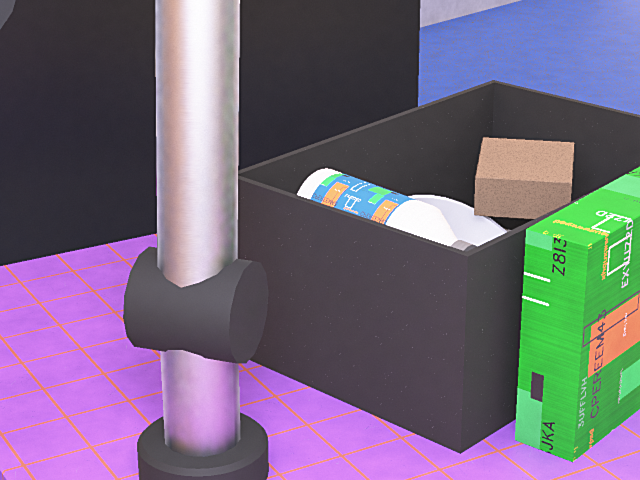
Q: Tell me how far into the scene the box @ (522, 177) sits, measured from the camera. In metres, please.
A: 1.32
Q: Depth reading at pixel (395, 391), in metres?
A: 1.19
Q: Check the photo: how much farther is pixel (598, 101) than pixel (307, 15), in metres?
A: 3.13
